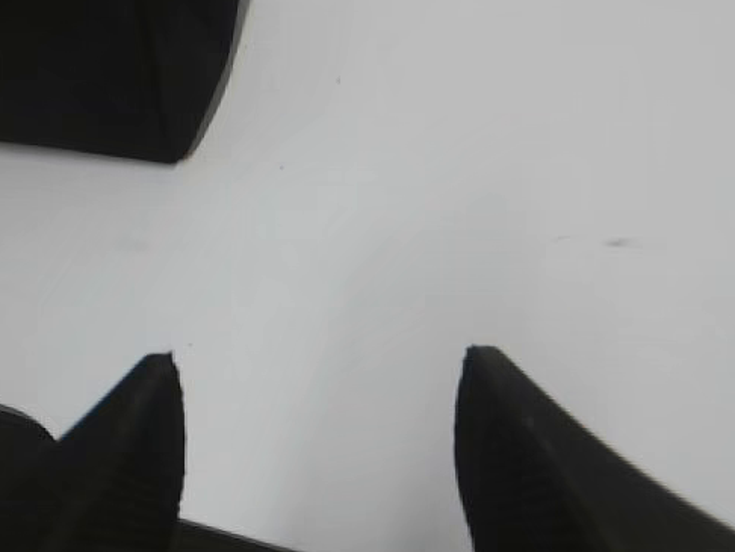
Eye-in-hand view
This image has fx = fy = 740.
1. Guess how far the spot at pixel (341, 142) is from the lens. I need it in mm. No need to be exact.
Depth: 402 millimetres.
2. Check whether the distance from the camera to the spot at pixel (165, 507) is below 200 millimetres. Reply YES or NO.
YES
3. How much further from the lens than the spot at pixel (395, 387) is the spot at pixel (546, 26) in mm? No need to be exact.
About 111 millimetres.
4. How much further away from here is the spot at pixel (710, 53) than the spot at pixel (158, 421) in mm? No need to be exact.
That's about 359 millimetres.
